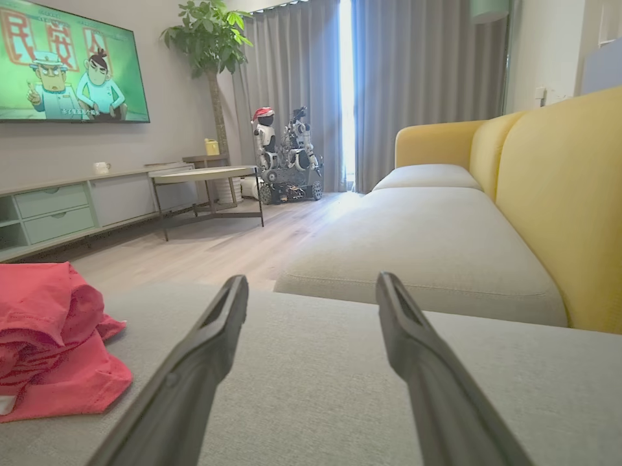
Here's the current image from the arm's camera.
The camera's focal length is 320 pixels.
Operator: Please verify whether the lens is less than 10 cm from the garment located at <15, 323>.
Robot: nope
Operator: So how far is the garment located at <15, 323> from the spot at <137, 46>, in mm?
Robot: About 3309 mm apart.
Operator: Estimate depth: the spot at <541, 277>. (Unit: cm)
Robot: 58.9 cm from the camera.
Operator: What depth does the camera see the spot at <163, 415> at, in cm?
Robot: 5.9 cm.
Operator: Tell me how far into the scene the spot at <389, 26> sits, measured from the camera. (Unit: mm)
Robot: I'd say 3397 mm.
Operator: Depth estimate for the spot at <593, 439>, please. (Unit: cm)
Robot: 21.2 cm.
